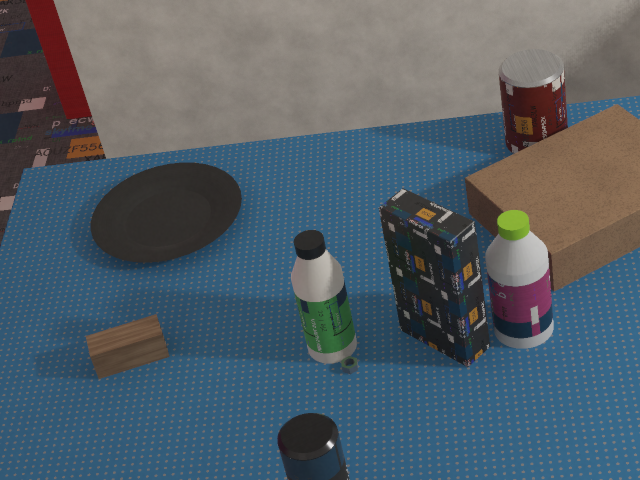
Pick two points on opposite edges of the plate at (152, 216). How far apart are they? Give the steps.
Real size ≈ 18.1 cm
Opposite edges: (92, 236), (238, 188)
Apparent size = √((238 − 92)² + (236 − 188)²) = 154 px
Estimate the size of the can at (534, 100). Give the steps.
Real size ≈ 10.7 cm
Opposite edges: (529, 49), (538, 141)
Apparent size = √((538 − 529)² + (141 − 49)²) = 92 px
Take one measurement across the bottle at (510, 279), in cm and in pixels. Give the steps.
Real size ≈ 5.9 cm
Opposite edges: (488, 282), (549, 276)
Apparent size = √((549 − 488)² + (282 − 276)²) = 61 px
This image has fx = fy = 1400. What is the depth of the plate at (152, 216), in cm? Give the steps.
Distance = focal length × real size ÷ apparent size = 1400 × 18.1 ÷ 154 = 164.5 cm
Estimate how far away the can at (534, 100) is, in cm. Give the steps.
Distance = focal length × real size ÷ apparent size = 1400 × 10.7 ÷ 92 = 162.8 cm
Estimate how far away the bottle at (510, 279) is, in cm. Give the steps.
Distance = focal length × real size ÷ apparent size = 1400 × 5.9 ÷ 61 = 135.4 cm
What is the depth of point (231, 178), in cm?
168.7
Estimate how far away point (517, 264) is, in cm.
135.0
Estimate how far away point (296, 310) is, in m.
1.515
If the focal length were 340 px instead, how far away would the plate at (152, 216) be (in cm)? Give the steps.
Distance = focal length × real size ÷ apparent size = 340 × 18.1 ÷ 154 = 40.0 cm
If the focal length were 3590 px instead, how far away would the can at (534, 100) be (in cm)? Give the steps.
Distance = focal length × real size ÷ apparent size = 3590 × 10.7 ÷ 92 = 417.5 cm
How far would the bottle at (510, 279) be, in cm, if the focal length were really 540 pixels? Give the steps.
Distance = focal length × real size ÷ apparent size = 540 × 5.9 ÷ 61 = 52.2 cm
